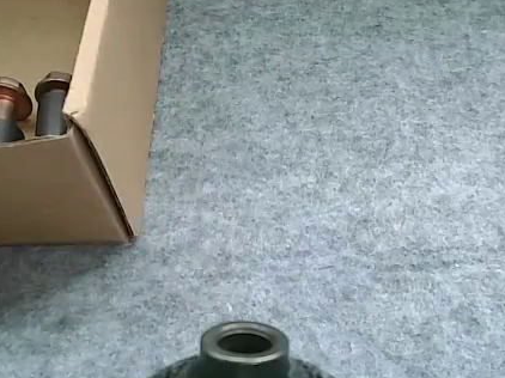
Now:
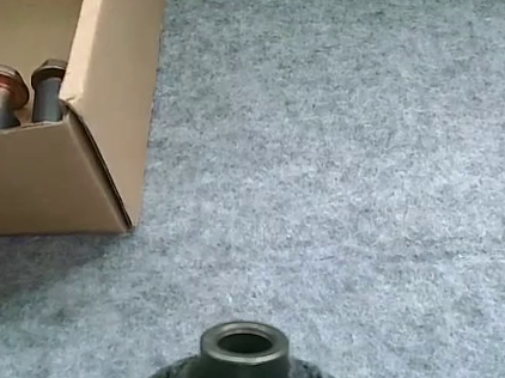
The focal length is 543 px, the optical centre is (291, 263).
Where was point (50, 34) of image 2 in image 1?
[53, 46]
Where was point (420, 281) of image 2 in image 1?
[418, 290]
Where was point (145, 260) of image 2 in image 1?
[146, 269]
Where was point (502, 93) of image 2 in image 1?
[498, 105]
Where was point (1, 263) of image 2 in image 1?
[4, 272]
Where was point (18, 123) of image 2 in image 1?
[22, 136]
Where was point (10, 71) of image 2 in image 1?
[14, 83]
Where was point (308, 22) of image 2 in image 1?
[307, 34]
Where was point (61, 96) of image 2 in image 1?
[65, 110]
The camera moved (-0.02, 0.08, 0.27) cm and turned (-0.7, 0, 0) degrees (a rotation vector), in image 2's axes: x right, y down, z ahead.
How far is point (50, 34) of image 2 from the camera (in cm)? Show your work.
Same point in image 1: (53, 46)
Lens distortion: small
With the camera's turn undone = (53, 46) rotated by (0.7, 0, 0) degrees = (52, 38)
Shift in y = 38 - 34 = 4 px, too small to triangulate
Depth ≈ 24.8 cm
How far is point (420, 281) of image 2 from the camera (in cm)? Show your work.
Same point in image 1: (418, 290)
Lens distortion: small
With the camera's turn undone = (418, 290) rotated by (0.7, 0, 0) degrees = (418, 283)
Shift in x = 418 - 420 = -2 px, too small to triangulate
Depth ≈ 18.7 cm
